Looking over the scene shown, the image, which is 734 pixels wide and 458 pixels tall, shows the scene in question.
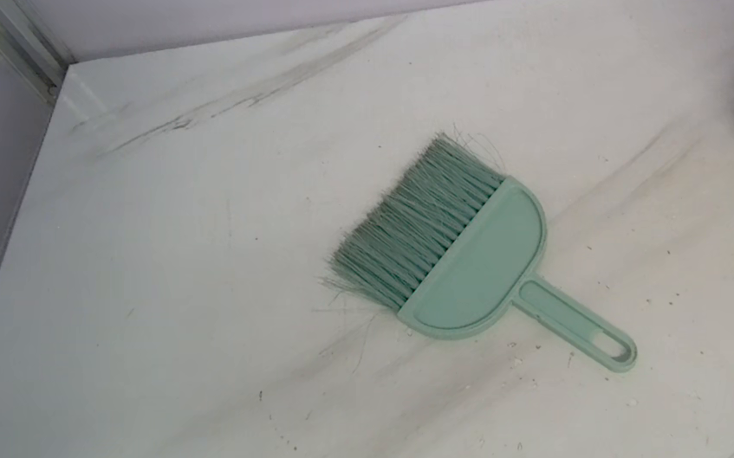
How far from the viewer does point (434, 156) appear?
16.50 inches

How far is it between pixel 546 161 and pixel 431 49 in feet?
0.48

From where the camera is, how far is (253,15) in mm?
557

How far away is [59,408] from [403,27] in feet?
1.19

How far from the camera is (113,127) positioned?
52.6cm

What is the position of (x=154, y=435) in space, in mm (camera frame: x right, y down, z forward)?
(-122, 116, 378)

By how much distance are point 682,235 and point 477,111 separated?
0.17 m

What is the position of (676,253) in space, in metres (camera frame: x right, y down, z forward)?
(0.199, 0.015, 0.346)

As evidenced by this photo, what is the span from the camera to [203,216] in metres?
0.46

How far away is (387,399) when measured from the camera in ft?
1.15

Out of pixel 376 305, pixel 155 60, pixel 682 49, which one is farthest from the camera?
pixel 155 60

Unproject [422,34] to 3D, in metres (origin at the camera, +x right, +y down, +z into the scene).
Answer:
(0.050, -0.156, 0.499)

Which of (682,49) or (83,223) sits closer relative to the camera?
(682,49)

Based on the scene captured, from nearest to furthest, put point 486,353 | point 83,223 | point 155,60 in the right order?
point 486,353 → point 83,223 → point 155,60

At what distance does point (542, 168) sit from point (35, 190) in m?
0.39

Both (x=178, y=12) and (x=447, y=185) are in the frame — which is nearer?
(x=447, y=185)

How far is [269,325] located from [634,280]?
235 mm

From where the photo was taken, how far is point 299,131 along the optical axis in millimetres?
475

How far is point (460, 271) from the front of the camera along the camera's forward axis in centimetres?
37.1

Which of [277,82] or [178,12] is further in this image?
[178,12]

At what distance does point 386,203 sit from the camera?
40.8cm

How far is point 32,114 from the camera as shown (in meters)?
0.57

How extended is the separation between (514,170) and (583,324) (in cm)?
11.9
